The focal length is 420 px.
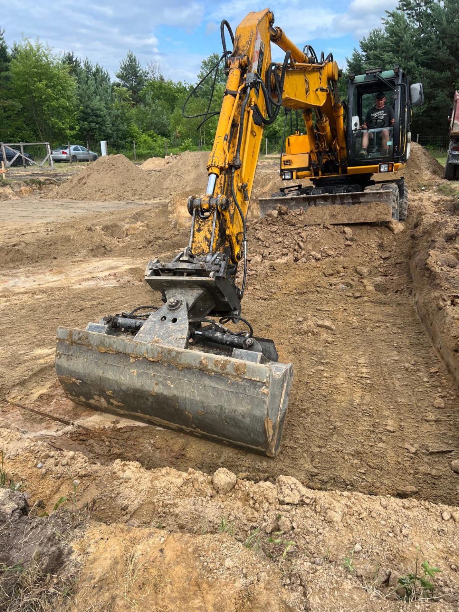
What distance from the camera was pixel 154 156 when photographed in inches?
1288

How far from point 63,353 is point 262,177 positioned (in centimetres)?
1454

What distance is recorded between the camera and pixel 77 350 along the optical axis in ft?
10.4

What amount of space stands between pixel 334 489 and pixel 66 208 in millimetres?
15392

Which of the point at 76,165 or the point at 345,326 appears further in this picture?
the point at 76,165

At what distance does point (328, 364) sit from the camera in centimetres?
413

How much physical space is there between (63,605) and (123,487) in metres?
0.87

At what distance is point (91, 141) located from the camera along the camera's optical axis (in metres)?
36.6

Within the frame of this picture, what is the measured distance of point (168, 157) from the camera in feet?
87.6

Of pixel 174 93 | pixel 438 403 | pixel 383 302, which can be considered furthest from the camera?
pixel 174 93

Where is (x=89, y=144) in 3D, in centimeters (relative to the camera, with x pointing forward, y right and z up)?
(3653, -1201, 1390)

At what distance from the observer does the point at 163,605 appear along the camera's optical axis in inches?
68.6

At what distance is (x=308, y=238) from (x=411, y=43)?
25.9 meters

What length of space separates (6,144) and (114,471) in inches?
944

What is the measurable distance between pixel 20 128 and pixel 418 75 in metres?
28.1

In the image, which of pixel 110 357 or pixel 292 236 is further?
pixel 292 236

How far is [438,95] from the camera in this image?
25219mm

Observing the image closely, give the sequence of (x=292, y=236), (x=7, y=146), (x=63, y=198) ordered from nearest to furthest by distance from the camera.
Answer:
(x=292, y=236), (x=63, y=198), (x=7, y=146)

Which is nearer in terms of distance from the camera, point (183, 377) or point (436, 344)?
point (183, 377)

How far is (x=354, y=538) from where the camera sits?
2.15 m

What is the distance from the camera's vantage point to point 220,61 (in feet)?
13.3

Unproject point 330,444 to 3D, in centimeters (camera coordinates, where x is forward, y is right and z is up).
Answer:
(306, 73, -100)

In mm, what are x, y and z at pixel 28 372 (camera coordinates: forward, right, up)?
(4223, -1999, -664)
